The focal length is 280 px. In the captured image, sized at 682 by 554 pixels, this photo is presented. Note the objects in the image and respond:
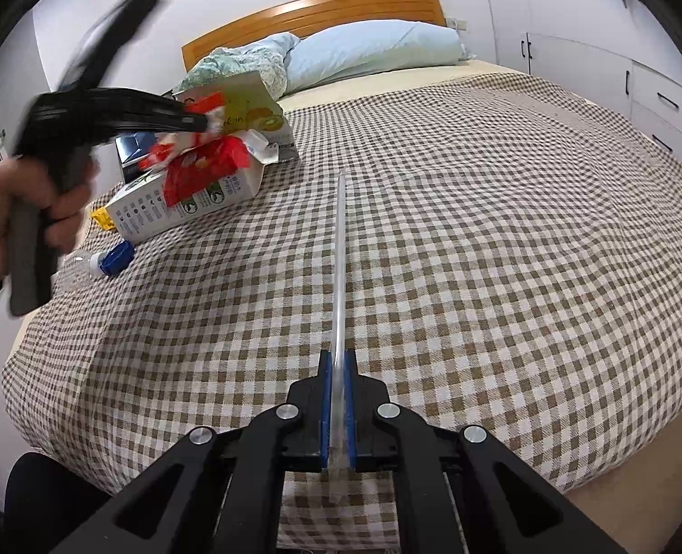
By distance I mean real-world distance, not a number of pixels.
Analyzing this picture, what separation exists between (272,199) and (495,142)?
30.8cm

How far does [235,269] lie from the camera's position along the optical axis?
0.223 metres

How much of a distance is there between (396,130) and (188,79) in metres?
1.082

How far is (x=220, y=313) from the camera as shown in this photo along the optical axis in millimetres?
192

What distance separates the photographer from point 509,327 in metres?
0.144

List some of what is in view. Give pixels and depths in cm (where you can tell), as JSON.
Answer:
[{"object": "kiwi-print packet", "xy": [254, 109]}, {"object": "thin clear plastic strip", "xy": [340, 258]}, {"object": "blue cap", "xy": [114, 260], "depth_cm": 26.9}, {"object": "red wrapper", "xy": [204, 167], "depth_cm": 25.8}, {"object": "yellow scrap", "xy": [100, 217]}, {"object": "white milk carton", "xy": [182, 204], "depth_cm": 29.0}]

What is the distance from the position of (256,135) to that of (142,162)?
0.193 metres

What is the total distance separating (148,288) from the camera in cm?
23.0

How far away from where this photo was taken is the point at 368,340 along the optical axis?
159mm

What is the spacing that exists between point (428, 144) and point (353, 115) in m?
0.230

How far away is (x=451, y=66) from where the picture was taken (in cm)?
95.0

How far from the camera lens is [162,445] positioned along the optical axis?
0.125 metres

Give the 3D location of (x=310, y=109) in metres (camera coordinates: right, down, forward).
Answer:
(-0.076, -0.423, 0.603)

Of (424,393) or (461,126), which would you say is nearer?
(424,393)

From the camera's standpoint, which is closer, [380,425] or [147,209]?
[380,425]

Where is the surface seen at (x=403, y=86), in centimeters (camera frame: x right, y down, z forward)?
(18.6, -56.9, 66.7)

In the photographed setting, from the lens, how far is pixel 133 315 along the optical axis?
208 millimetres
